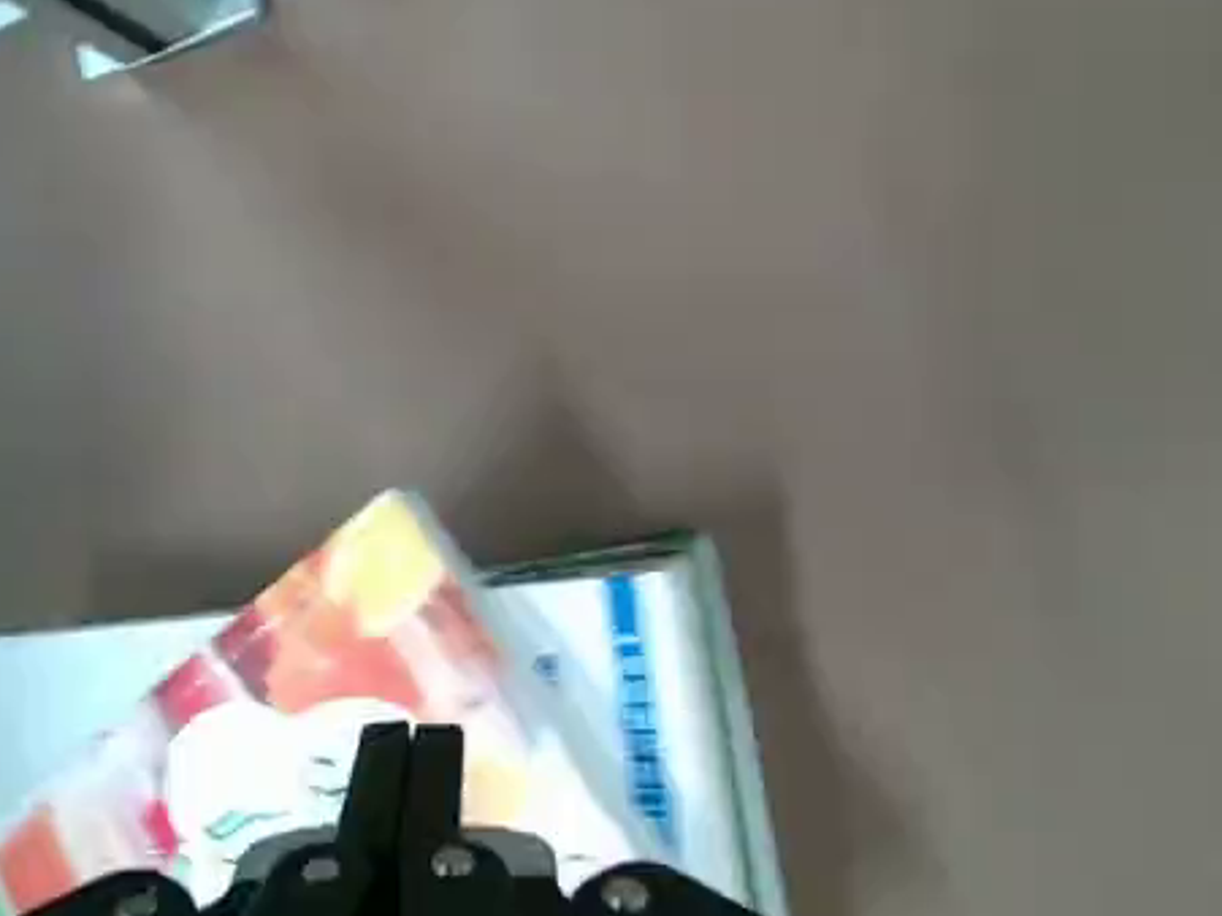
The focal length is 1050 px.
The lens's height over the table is 31.4 centimetres.
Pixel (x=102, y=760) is 5.8 centimetres above the table.
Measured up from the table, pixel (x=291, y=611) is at 5.9 centimetres.
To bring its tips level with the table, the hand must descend 16.7 centimetres.
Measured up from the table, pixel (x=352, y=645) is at 6.0 centimetres.
